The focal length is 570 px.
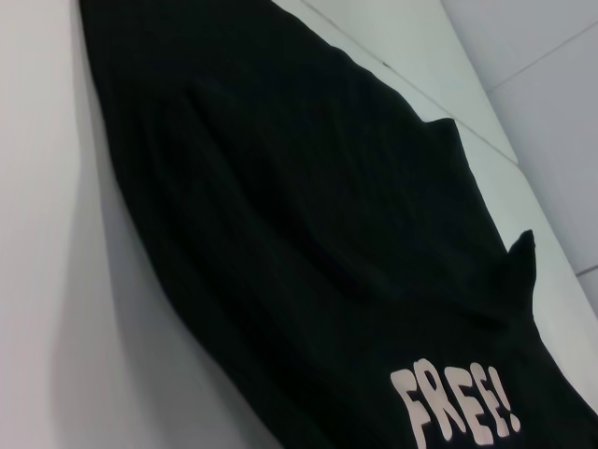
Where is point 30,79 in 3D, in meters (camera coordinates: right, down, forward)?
(-0.110, -0.062, 0.241)

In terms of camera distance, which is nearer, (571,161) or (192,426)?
(192,426)

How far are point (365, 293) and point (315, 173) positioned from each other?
8.9 centimetres

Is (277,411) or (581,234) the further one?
(581,234)

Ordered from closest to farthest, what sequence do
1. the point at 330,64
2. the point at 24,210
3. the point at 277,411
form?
the point at 24,210 → the point at 277,411 → the point at 330,64

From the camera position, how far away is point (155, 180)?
257mm

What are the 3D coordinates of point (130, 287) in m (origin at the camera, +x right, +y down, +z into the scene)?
(-0.065, 0.024, 0.228)

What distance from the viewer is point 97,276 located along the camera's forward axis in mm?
220

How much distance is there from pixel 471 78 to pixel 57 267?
38.86 inches

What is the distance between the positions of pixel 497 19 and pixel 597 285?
0.528 meters

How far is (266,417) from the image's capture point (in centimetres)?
24.8

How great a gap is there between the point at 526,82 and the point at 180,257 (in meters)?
0.972

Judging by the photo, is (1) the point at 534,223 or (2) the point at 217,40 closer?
(2) the point at 217,40

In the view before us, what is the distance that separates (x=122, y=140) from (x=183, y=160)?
2.8 centimetres

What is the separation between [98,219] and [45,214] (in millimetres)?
22

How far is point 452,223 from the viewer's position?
0.522 m

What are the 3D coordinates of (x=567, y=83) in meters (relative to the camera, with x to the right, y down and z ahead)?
(0.480, -0.252, 1.004)

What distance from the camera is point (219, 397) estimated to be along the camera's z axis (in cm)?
23.5

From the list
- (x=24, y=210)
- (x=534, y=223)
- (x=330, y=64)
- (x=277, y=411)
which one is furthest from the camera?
(x=534, y=223)

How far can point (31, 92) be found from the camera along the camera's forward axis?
0.782ft

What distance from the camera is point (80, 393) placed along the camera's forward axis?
0.191 metres

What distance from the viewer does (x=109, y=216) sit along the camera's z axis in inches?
9.38

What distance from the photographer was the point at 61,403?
0.604ft
